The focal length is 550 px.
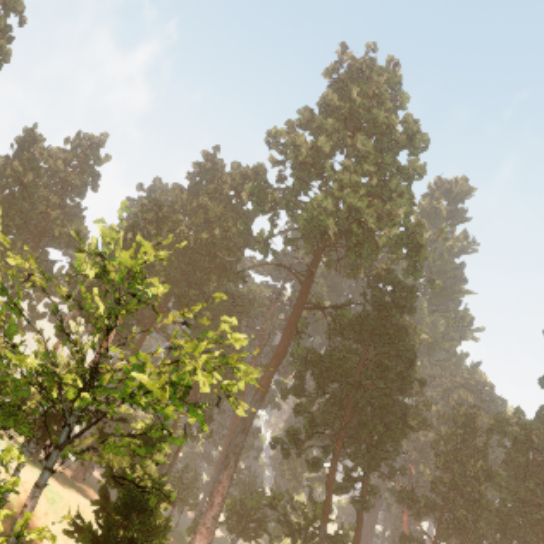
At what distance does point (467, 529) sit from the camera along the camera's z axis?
56.4 m

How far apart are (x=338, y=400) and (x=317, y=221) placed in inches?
650

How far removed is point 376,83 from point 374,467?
126 feet

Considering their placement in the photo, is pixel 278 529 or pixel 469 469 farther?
pixel 278 529

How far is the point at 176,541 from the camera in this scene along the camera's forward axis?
5789 centimetres

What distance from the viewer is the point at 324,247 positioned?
5674cm

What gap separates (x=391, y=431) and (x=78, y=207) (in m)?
37.1

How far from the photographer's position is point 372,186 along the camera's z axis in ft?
182

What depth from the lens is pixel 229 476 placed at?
159ft

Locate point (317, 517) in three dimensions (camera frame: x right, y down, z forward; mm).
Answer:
(3236, 20212, 52562)

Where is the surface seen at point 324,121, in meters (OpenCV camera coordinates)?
(5.10, -15.62, 55.68)

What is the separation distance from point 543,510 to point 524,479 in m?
6.90

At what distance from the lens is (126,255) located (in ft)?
68.0

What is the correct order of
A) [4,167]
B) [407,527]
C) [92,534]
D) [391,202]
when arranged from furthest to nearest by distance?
[407,527]
[391,202]
[4,167]
[92,534]

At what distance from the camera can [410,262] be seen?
5432 cm

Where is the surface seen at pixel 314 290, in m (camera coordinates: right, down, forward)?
(4.80, 1.56, 73.32)

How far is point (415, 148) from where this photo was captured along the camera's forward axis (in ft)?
194

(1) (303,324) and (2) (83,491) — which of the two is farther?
(1) (303,324)

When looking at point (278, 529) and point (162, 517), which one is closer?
point (162, 517)

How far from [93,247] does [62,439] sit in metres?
6.57

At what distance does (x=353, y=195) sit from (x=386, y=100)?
16998mm

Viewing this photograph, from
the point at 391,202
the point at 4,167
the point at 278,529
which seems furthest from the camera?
the point at 278,529

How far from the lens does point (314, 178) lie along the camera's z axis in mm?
54883
